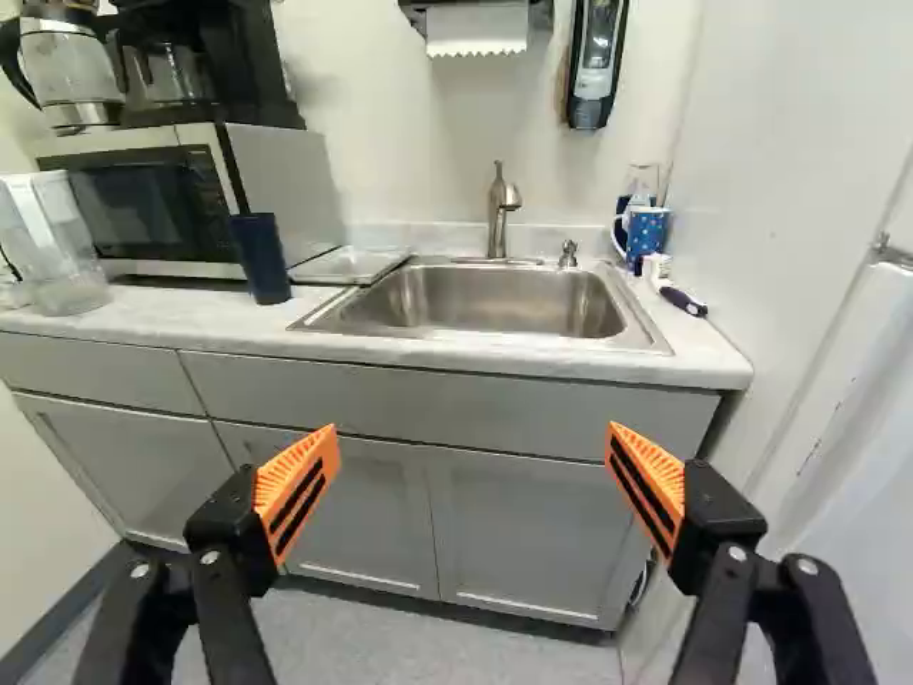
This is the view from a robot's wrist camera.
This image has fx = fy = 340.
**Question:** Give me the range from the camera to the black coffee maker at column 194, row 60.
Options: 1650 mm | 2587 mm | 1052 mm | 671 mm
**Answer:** 671 mm

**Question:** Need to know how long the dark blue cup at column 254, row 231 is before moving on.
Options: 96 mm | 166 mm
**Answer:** 166 mm

